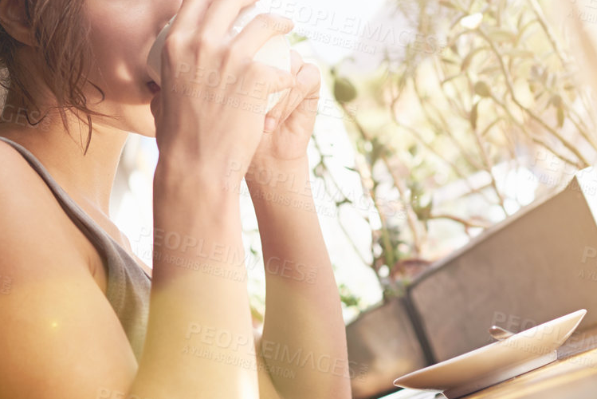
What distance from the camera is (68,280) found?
471mm

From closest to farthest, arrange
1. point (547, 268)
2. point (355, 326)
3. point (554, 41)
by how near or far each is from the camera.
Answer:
point (547, 268) → point (554, 41) → point (355, 326)

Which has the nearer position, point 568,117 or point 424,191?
point 568,117

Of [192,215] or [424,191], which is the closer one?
[192,215]

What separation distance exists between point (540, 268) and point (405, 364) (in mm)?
289

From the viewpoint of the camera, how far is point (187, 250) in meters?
0.47

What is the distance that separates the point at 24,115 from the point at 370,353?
0.49 metres

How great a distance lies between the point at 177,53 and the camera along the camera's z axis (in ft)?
1.61

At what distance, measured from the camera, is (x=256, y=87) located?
0.48m

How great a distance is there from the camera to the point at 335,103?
1.00 m

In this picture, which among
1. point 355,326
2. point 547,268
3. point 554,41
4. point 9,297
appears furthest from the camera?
point 355,326

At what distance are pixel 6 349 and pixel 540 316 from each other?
41cm

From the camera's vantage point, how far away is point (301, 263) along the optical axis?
72 centimetres

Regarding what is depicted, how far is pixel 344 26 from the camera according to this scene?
101 cm

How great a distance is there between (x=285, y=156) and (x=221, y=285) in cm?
28

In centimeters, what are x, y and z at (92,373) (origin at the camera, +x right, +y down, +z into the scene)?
(-13, 11, 45)

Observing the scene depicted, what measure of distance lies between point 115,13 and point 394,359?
51 centimetres

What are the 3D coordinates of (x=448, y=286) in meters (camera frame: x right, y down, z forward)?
(0.15, 0.08, 0.71)

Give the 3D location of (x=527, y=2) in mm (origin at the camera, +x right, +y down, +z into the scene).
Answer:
(254, -220, 768)

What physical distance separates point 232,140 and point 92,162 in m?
0.28

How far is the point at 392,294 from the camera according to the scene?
2.76 ft

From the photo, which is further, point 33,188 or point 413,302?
point 413,302

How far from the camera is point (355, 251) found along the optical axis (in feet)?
3.46
